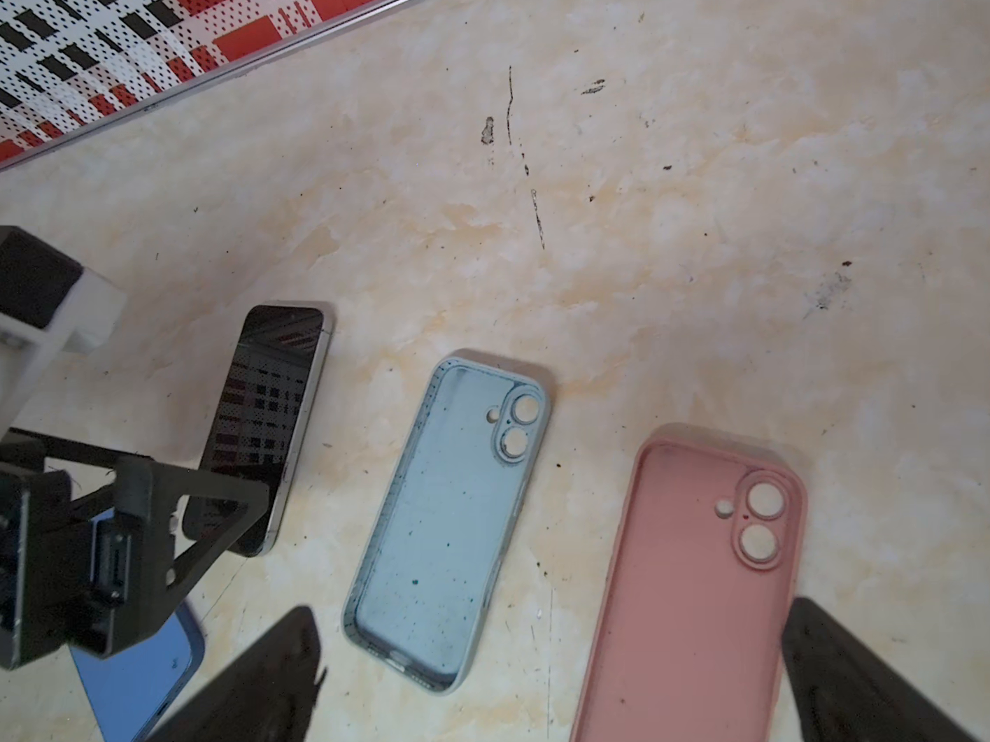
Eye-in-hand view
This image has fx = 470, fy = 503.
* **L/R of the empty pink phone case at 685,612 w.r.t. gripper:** right
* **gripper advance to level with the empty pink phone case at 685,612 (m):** 0.076
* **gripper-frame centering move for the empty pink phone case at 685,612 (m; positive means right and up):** 0.063, -0.094
